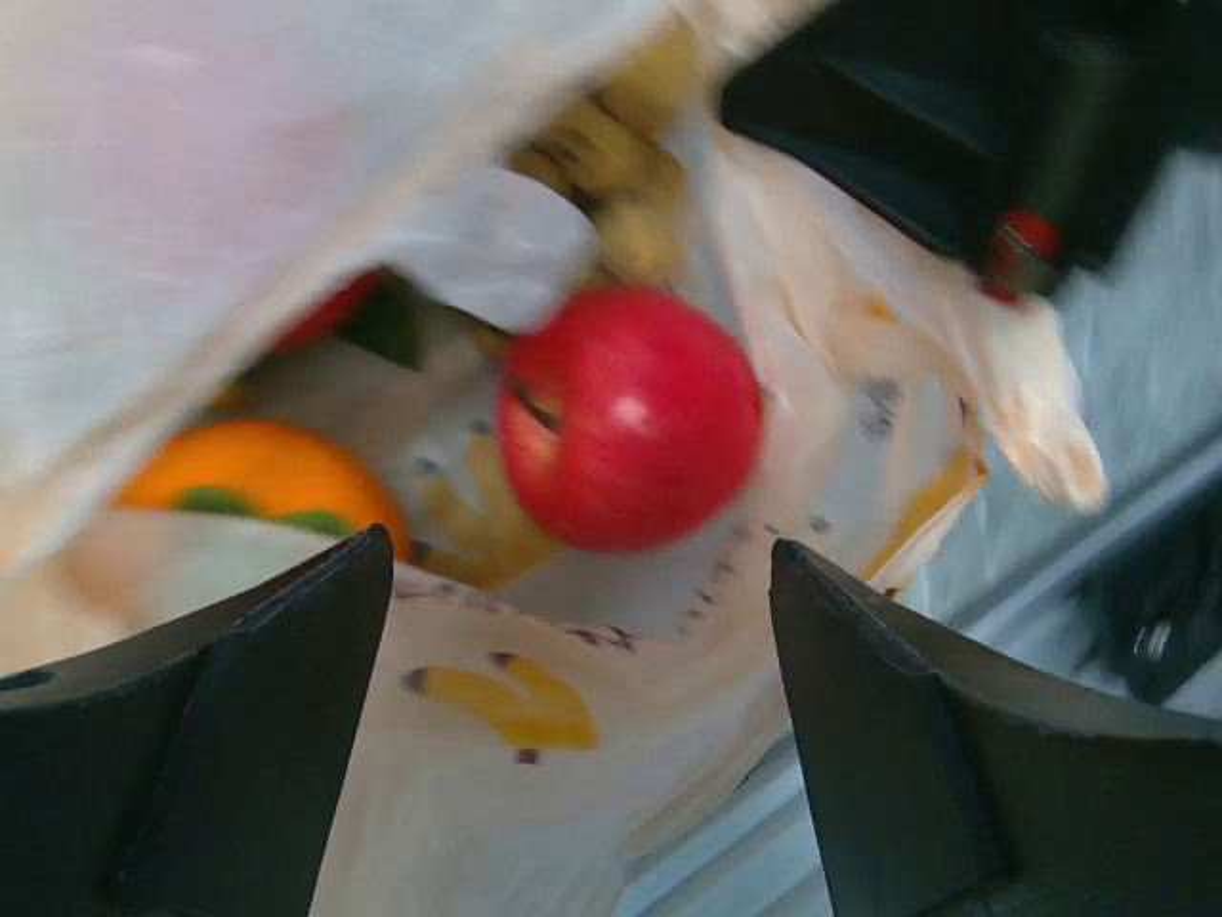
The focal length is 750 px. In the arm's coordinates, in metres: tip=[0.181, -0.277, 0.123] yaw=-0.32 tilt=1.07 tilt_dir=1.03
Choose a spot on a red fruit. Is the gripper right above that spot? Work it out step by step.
Red fruit: pixel (629, 419)
Going straight down, the gripper lands at: (471, 559)
Offset right in the image ≈ 0.026 m
Offset up in the image ≈ 0.036 m
Image right, in the arm's axes = (cos(yaw), sin(yaw)) = (cos(-0.32), sin(-0.32)) = (0.949, -0.315)
Image up, in the arm's axes = (-sin(yaw), cos(yaw)) = (0.315, 0.949)
Move = offset right × image right + offset up × image up = 0.026 × (0.949, -0.315) + 0.036 × (0.315, 0.949) = (0.036, 0.026) m
Goal = tip + move = (0.181, -0.277) + (0.036, 0.026) = (0.217, -0.251) m
Distance to move = √(0.036² + 0.026²) = 0.044 m
Lined up (within 0.02 m)? 0.044 ≥ 0.02, so no
